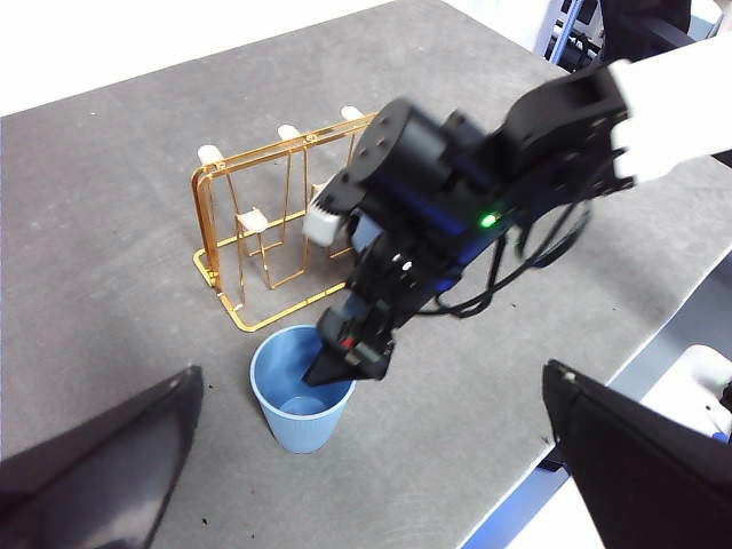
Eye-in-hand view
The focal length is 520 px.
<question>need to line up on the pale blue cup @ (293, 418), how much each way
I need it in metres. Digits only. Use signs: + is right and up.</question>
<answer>[-0.061, -0.166]</answer>
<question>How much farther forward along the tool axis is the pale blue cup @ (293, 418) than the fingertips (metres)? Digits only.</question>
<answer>0.214</answer>
